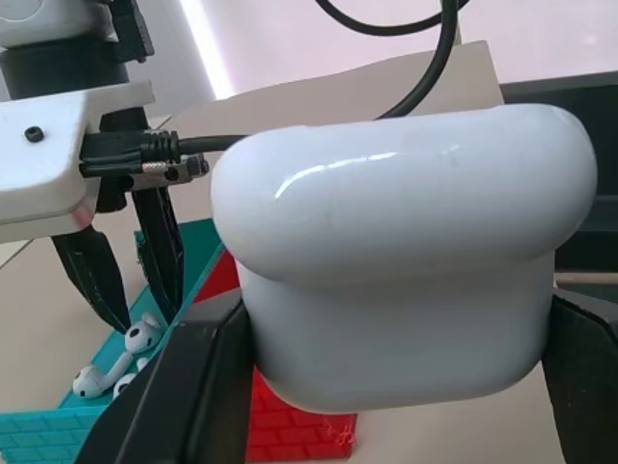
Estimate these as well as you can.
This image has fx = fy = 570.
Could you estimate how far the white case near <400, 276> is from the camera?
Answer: 7.6 cm
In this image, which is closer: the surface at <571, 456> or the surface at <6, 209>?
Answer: The surface at <571, 456>
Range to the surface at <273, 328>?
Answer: 8.6 cm
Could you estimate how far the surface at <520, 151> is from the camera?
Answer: 7.0 cm
